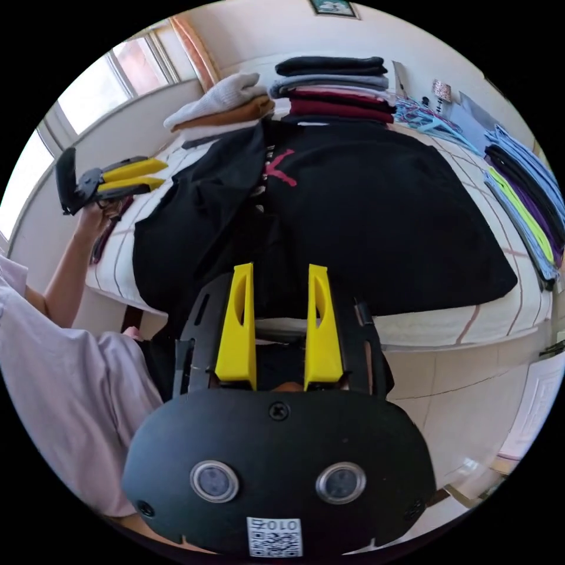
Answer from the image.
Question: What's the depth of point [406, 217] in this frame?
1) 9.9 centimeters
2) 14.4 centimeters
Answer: 2

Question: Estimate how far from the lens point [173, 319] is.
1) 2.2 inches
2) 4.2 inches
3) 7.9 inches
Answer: 3

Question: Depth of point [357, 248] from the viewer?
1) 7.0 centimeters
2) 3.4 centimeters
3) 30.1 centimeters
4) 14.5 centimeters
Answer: 4

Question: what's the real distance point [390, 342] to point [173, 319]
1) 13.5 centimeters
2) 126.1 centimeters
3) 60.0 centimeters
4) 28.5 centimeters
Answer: 4

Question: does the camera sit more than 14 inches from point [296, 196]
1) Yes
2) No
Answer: 2

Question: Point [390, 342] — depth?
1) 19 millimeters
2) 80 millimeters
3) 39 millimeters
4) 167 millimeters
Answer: 4

